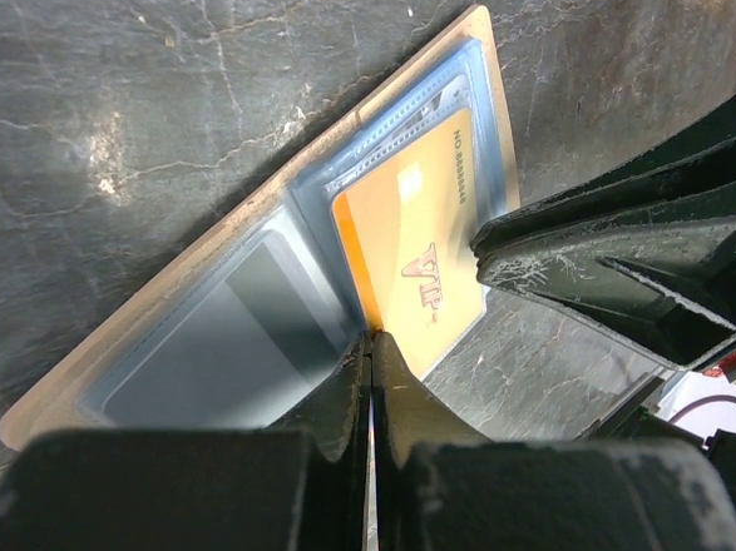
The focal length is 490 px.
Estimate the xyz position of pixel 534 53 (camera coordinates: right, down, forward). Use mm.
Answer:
(61, -81, 178)

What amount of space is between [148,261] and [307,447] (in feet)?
0.26

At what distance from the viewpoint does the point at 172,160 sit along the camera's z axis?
101 millimetres

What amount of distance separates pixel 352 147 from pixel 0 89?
70 mm

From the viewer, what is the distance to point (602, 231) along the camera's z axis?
141 millimetres

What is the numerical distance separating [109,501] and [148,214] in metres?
0.08

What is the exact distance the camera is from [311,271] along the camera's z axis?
0.13 m

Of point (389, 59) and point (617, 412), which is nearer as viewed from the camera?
point (389, 59)

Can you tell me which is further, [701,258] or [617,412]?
[617,412]

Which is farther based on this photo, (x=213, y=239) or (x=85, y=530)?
(x=213, y=239)

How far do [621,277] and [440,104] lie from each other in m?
0.08

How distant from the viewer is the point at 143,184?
9.8cm

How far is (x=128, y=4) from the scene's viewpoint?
8.7 cm

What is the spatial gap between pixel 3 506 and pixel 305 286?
0.10m

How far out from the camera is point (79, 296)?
9.7 cm

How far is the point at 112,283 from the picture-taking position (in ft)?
0.33

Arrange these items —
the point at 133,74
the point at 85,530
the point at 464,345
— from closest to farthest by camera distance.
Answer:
1. the point at 85,530
2. the point at 133,74
3. the point at 464,345

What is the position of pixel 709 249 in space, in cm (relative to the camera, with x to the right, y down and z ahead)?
(10.2, -0.8, 14.4)

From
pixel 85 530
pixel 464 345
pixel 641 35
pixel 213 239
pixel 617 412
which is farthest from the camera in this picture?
pixel 617 412

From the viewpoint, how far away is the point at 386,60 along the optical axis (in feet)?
0.43

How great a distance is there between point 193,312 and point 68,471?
0.264ft

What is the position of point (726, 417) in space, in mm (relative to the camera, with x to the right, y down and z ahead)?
(486, 193, 645)

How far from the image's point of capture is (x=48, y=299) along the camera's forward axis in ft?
0.30
